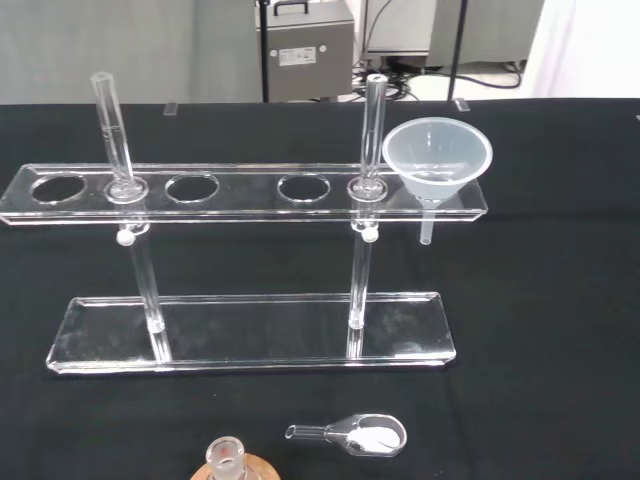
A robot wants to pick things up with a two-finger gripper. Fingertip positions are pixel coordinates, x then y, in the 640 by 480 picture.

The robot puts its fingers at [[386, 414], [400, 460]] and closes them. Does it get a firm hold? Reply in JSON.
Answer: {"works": true}

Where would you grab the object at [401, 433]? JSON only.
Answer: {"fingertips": [[359, 411], [366, 464]]}

